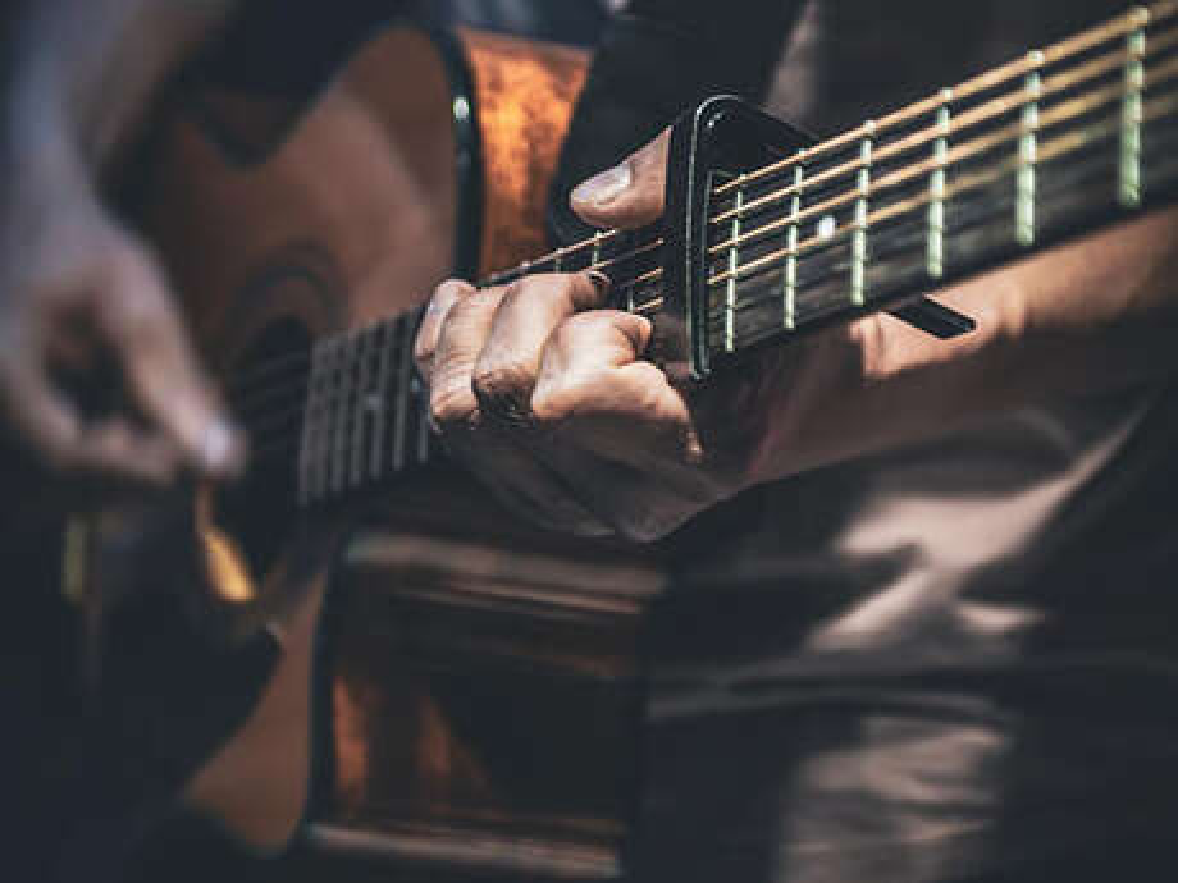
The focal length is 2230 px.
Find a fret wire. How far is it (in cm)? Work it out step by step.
Position in the image: (1133, 116)
Opposite edges: (1128, 206), (1138, 11)
Apparent span = √((1138 - 1128)² + (206 - 11)²) = 195 px
True span ≈ 4.3 cm
Distance = focal length · true span / apparent span = 2230 · 4.3 / 195 = 49.2 cm
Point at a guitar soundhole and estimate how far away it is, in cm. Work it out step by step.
Position in the image: (270, 444)
Opposite edges: (252, 577), (282, 321)
Apparent span = √((282 - 252)² + (577 - 321)²) = 258 px
True span ≈ 10.5 cm
Distance = focal length · true span / apparent span = 2230 · 10.5 / 258 = 90.8 cm
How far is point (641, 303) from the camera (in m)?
0.60
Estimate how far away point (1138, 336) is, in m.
0.64
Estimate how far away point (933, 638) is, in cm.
68.8
